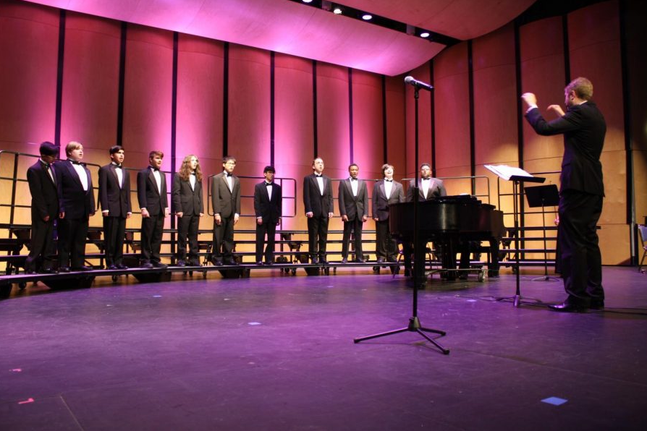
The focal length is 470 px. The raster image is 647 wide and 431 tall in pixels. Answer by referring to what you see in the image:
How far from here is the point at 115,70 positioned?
325 inches

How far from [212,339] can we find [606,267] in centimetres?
736

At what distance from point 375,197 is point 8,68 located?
6219mm

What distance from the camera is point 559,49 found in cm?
857

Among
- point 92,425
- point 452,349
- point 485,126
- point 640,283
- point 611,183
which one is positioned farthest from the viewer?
point 485,126

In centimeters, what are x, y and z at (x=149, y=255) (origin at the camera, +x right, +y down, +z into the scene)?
(-212, 49, 566)

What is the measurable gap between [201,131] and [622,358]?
8.21 m

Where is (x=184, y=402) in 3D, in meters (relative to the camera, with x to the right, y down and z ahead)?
(-0.41, 0.55, 1.37)

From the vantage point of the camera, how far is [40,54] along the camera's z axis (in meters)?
7.71

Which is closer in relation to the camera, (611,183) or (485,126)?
(611,183)

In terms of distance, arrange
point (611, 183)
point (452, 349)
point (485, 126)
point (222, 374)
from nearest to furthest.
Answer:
point (222, 374) < point (452, 349) < point (611, 183) < point (485, 126)

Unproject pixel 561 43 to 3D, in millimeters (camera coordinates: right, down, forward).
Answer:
(4375, -3154, 8554)

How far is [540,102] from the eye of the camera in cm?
866

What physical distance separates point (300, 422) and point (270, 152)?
336 inches

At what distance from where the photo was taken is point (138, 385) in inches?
60.9

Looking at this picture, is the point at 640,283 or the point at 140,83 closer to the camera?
the point at 640,283

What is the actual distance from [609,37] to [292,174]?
20.3 feet

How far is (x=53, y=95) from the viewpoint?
7.78 metres

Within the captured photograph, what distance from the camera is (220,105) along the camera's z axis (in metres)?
9.14

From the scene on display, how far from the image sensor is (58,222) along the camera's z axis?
473 centimetres

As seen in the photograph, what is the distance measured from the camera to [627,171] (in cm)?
784

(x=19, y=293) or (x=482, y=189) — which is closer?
(x=19, y=293)

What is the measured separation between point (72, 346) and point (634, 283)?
205 inches
